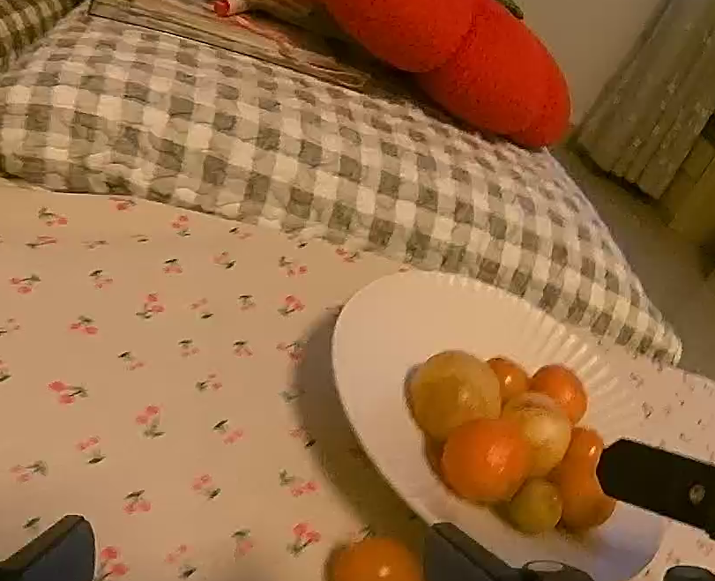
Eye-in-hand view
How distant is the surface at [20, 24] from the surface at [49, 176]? about 21.9 cm
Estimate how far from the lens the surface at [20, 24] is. about 48.1 cm
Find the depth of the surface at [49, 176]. about 37.0 cm
